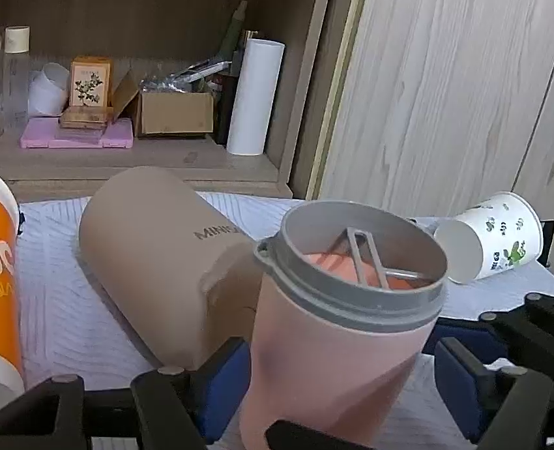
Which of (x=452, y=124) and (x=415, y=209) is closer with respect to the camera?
(x=452, y=124)

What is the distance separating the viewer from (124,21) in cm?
77.5

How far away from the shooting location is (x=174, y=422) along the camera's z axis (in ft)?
0.266

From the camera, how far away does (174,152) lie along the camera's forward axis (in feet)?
2.338

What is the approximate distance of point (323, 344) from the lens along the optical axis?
0.142 meters

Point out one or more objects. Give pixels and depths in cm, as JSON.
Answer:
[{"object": "beige tumbler", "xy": [163, 255], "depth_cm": 21.4}]

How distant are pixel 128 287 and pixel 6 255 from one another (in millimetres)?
67

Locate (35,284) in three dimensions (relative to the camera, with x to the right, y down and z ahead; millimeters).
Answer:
(-146, 34, 265)

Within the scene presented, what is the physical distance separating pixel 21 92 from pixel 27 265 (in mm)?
516

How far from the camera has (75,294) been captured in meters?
0.264

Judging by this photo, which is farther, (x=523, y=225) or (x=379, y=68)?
(x=379, y=68)

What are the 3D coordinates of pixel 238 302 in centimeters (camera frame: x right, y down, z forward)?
(-1.7, 3.3, 20.9)

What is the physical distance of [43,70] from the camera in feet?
2.311

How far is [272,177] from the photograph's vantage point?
28.15 inches

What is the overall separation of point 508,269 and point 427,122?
1.166ft

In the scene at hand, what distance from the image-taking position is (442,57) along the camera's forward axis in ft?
2.048

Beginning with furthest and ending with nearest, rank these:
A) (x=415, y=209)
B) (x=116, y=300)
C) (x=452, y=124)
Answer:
(x=415, y=209)
(x=452, y=124)
(x=116, y=300)

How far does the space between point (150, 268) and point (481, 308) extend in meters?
0.245
